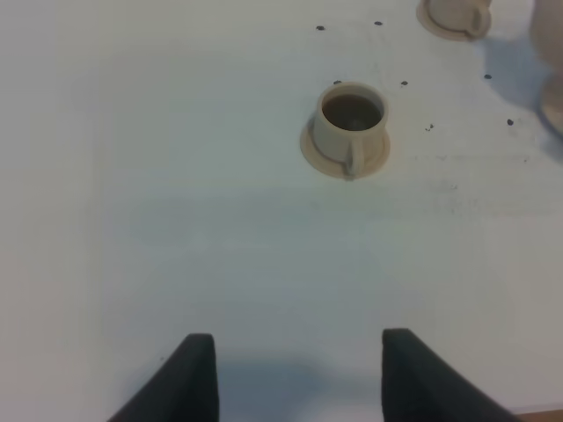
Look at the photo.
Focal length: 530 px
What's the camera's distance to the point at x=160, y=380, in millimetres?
approximately 97 mm
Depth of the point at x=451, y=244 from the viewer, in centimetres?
approximately 37.1 cm
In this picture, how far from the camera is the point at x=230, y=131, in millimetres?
approximately 422 mm
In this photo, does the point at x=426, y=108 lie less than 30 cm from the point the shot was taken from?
nope
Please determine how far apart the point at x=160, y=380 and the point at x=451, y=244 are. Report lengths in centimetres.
approximately 30.6 cm
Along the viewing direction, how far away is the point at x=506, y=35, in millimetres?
approximately 505 mm
